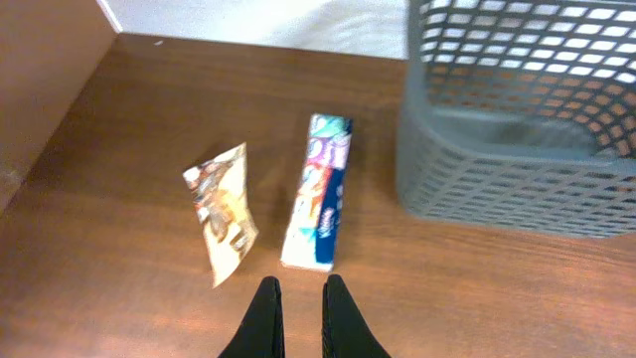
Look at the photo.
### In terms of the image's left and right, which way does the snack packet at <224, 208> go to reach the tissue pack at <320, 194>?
right

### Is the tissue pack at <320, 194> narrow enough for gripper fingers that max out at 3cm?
No.

